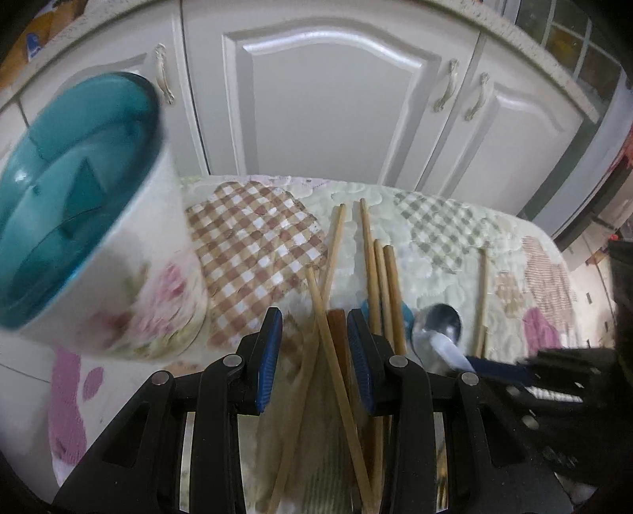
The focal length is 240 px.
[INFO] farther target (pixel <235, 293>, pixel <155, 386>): Pixel <235, 293>
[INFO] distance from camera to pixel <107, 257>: 49mm
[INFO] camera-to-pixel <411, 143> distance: 397mm
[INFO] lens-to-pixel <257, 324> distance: 148mm
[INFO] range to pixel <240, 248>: 176mm
